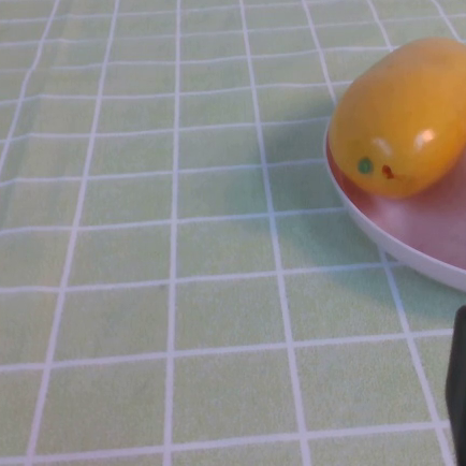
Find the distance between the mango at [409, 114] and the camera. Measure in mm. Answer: 270
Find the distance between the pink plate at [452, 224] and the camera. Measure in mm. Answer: 301
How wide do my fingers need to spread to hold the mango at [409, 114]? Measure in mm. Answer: 57
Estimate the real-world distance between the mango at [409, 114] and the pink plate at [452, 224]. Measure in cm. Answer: 6.2
